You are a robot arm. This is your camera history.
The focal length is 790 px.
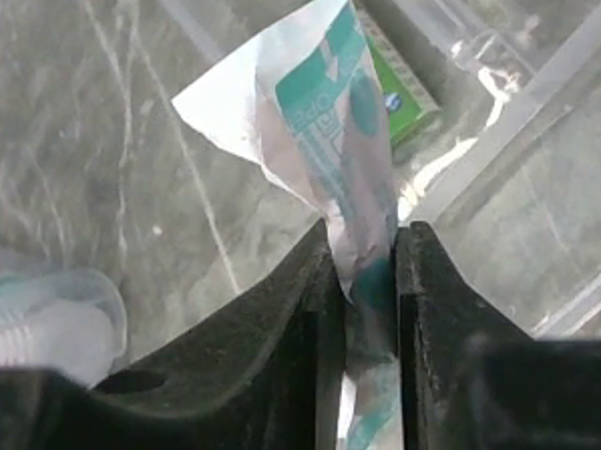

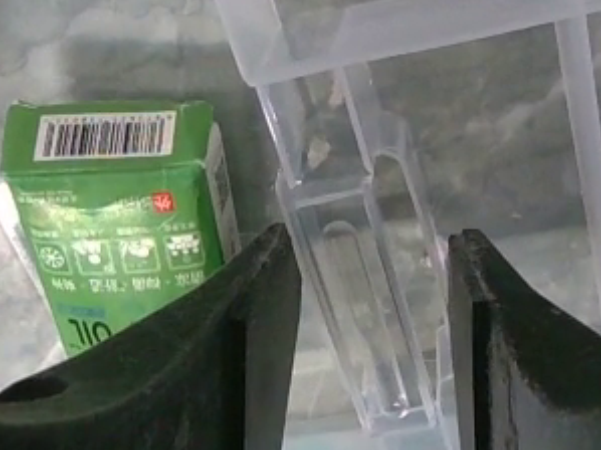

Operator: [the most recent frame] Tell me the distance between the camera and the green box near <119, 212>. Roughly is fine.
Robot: 0.13 metres
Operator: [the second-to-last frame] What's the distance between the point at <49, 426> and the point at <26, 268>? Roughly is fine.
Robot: 0.40 metres
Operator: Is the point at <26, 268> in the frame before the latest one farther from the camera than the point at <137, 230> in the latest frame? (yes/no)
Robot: Yes
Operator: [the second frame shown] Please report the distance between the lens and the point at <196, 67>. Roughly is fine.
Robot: 0.14 metres
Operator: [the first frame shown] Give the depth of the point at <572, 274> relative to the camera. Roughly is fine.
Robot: 0.24 metres
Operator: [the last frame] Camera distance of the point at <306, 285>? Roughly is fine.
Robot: 0.16 metres
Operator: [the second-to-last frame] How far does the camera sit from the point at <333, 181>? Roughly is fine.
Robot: 0.12 metres
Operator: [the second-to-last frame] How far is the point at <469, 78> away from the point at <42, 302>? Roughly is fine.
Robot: 0.22 metres
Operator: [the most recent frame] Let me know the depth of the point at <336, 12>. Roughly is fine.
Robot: 0.14 metres
